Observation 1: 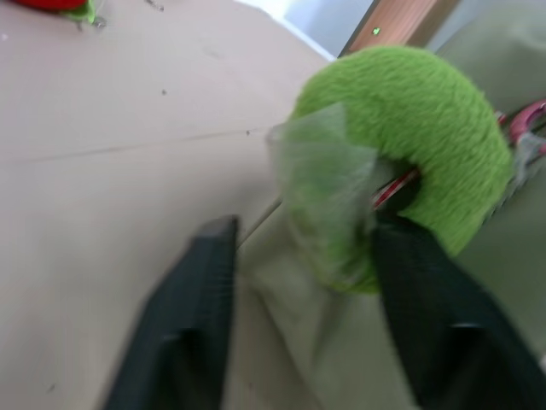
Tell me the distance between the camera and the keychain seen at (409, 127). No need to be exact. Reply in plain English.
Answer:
The estimated depth of the keychain seen at (409, 127) from the camera is 4 inches.
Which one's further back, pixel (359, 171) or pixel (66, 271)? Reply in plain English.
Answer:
Of the two, pixel (359, 171) and pixel (66, 271), the farther is pixel (66, 271).
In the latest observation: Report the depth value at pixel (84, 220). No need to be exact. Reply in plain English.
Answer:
The z-distance from the camera to pixel (84, 220) is 6 inches.
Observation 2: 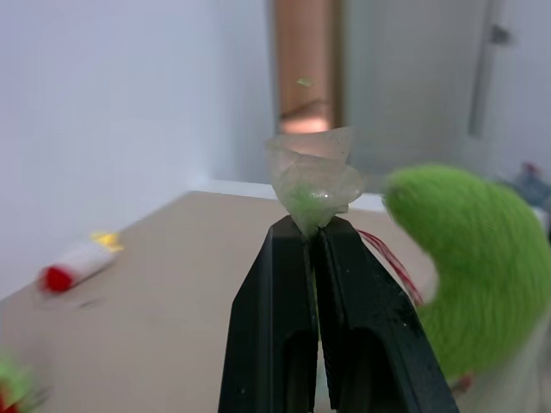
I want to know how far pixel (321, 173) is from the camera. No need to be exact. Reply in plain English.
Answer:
As far as I can tell, pixel (321, 173) is 4 inches from the camera.
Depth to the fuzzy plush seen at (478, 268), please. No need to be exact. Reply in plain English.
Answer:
Seen from the camera, the fuzzy plush seen at (478, 268) lies at a depth of 4 inches.
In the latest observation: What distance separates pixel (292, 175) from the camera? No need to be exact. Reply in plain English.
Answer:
Pixel (292, 175) lies at roughly 4 inches from the camera.
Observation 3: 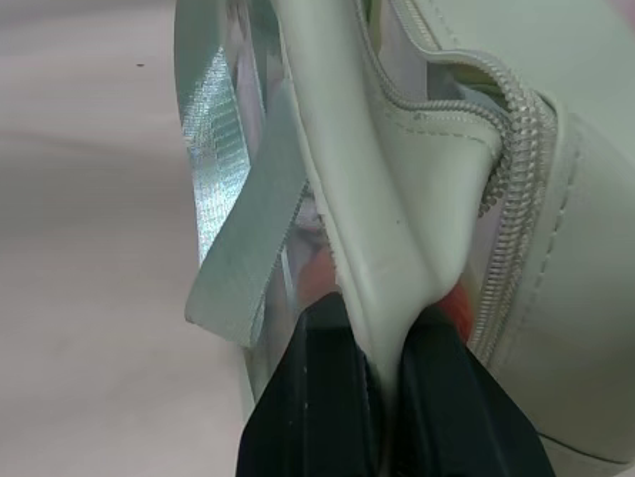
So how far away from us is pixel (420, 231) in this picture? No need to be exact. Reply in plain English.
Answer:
Measured from the camera, pixel (420, 231) is 3 inches away.
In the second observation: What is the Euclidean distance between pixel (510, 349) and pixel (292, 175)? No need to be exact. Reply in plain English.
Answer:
From pixel (510, 349) to pixel (292, 175) it is 4 inches.
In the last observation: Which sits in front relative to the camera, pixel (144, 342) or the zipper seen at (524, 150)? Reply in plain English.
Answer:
Between the zipper seen at (524, 150) and pixel (144, 342), the nearer to the camera turns out to be the zipper seen at (524, 150).
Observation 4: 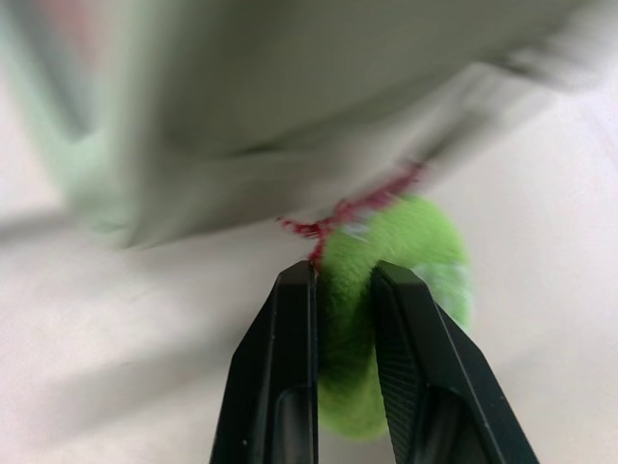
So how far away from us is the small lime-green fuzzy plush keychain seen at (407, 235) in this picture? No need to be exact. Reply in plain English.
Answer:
The scene depth at the small lime-green fuzzy plush keychain seen at (407, 235) is 4 inches.
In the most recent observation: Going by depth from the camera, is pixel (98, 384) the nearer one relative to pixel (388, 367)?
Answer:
No.
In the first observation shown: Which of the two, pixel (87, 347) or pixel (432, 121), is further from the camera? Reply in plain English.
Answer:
Measured from the camera, the farther of pixel (87, 347) and pixel (432, 121) is pixel (87, 347).
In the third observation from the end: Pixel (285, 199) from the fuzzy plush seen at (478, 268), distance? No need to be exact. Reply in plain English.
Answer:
Pixel (285, 199) and the fuzzy plush seen at (478, 268) sit about 3 inches from each other.
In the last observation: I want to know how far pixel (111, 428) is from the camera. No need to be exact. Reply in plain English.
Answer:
From the lens, pixel (111, 428) is about 4 inches away.
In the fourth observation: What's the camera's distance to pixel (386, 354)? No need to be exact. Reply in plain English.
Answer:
Relative to the camera, pixel (386, 354) sits at a depth of 3 inches.
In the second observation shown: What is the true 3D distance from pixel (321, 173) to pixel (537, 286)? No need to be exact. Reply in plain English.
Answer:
The actual distance between pixel (321, 173) and pixel (537, 286) is close to 3 inches.
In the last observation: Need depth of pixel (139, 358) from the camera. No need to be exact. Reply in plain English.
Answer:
Pixel (139, 358) appears at a camera distance of 4 inches.
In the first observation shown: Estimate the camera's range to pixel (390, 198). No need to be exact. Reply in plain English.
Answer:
Pixel (390, 198) lies at roughly 4 inches from the camera.
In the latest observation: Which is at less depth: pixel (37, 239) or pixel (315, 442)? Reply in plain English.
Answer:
Comparing pixel (37, 239) with pixel (315, 442), the nearer to the camera is pixel (315, 442).
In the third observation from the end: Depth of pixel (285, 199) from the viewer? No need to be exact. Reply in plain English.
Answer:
The photo places pixel (285, 199) at a depth of 4 inches.
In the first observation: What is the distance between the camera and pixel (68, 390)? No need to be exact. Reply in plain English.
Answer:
Measured from the camera, pixel (68, 390) is 4 inches away.
